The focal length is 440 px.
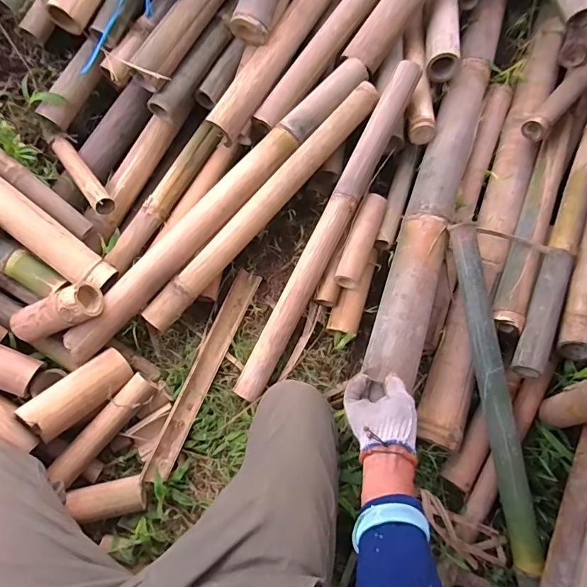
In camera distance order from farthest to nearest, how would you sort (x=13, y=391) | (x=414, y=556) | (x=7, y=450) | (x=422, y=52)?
(x=422, y=52), (x=13, y=391), (x=7, y=450), (x=414, y=556)

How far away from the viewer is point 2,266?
0.761 metres

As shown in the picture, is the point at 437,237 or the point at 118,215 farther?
the point at 118,215

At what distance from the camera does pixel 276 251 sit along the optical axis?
92.9 centimetres

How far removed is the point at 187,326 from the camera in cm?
87.5

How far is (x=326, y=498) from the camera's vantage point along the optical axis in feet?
2.037

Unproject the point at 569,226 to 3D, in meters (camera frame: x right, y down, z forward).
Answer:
(0.528, -0.128, 0.833)

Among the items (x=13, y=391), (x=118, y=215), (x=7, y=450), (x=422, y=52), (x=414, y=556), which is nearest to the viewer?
(x=414, y=556)

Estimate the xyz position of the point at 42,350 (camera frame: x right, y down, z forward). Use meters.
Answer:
(-0.453, 0.103, 0.786)

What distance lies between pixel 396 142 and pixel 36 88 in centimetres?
75.1

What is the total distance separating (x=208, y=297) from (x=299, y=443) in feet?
1.201

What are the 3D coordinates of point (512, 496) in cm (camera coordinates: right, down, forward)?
(35.8, 33.1, 71.0)

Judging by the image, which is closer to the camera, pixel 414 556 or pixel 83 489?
pixel 414 556

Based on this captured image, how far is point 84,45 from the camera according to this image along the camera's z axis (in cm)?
86.4

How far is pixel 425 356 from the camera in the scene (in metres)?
0.862

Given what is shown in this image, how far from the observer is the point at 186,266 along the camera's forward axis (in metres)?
0.806

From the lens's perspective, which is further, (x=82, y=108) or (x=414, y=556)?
(x=82, y=108)

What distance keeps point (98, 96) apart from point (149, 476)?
76.9 centimetres

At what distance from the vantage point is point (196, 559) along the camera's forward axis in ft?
1.744

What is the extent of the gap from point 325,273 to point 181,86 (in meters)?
0.462

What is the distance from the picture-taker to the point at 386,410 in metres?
0.598

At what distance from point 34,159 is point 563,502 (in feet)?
3.583

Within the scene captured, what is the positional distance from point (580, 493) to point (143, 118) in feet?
3.393
